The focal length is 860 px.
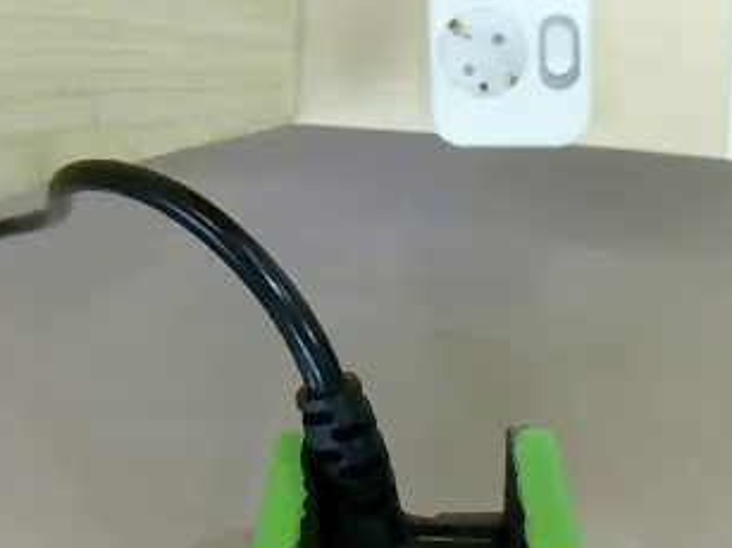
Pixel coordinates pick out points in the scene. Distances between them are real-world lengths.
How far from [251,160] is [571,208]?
179 millimetres

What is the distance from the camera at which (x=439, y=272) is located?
0.478 meters

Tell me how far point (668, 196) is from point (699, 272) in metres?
0.046

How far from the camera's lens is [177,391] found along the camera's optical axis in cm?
52.3

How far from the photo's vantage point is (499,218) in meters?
0.465

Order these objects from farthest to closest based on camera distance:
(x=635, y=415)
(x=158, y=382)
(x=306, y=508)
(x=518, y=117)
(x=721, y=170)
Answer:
(x=158, y=382), (x=635, y=415), (x=721, y=170), (x=518, y=117), (x=306, y=508)

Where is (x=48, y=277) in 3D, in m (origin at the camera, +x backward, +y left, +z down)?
(-0.523, 0.200, 0.003)

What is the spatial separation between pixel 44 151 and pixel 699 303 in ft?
1.213

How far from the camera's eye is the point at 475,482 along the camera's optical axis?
0.501 metres

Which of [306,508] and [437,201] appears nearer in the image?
[306,508]

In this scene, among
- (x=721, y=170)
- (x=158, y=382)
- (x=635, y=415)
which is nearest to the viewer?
(x=721, y=170)

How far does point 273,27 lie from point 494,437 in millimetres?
265

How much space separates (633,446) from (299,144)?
0.844 feet

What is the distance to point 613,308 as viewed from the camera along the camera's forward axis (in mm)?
464

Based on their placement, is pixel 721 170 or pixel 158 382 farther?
pixel 158 382

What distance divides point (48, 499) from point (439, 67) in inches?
15.87

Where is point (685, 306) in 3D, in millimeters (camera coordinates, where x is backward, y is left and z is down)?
(-456, -176, 18)

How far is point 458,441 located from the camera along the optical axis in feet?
1.632

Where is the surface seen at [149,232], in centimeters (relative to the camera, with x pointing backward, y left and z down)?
(-50.4, 12.9, -2.4)

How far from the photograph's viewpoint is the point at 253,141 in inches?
18.91

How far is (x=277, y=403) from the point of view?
51.3 centimetres

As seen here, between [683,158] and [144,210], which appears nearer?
[683,158]

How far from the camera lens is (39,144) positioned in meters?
0.193
